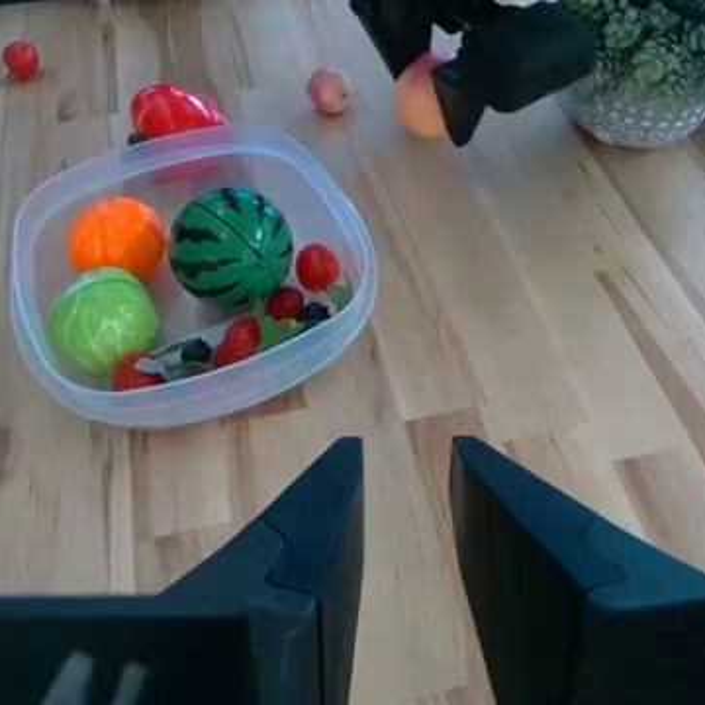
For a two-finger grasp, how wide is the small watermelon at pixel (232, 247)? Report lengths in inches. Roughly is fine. 2 inches
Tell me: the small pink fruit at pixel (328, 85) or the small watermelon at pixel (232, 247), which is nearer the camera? the small watermelon
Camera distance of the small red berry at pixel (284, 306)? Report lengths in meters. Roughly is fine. 0.32 meters
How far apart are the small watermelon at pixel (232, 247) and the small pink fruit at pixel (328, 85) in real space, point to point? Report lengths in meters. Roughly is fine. 0.20 meters
